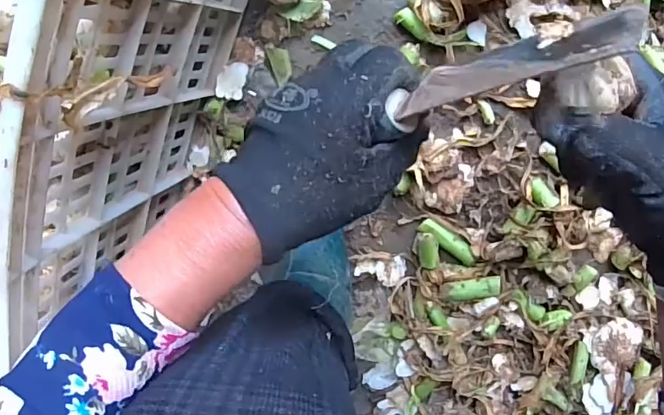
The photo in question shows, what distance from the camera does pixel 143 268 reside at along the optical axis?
240 mm

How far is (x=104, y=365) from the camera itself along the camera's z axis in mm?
225

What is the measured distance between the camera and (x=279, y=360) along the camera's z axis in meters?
0.270

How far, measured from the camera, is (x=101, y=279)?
24.4 cm

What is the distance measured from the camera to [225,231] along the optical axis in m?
0.242

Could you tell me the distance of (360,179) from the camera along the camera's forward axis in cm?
25.3

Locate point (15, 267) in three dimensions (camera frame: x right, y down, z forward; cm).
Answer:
(-17.7, 2.6, 25.0)

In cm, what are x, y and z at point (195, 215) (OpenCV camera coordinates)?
(-6.6, 0.3, 24.7)

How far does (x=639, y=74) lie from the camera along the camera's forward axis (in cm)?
21.7

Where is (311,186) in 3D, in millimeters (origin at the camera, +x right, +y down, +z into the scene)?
(-10, -10, 244)

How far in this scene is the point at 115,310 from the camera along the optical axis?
233mm

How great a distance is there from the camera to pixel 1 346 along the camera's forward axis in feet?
0.821

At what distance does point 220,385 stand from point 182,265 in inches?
2.36
